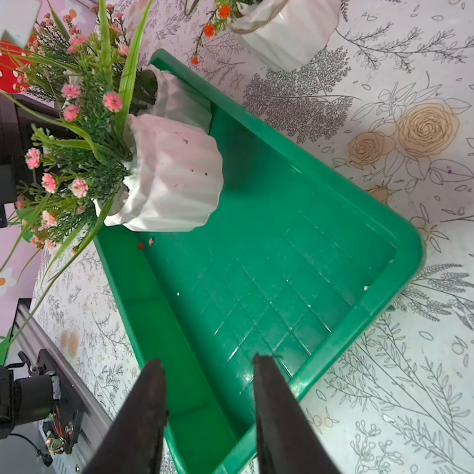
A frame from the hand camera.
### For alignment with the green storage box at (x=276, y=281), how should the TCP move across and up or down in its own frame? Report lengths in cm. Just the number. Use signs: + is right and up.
6, -11

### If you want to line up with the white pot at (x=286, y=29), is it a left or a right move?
right

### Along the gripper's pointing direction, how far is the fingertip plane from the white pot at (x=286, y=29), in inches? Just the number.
10

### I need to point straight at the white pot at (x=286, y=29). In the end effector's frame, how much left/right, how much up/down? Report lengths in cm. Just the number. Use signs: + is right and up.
7, 9

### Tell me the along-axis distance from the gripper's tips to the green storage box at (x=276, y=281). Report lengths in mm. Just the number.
168

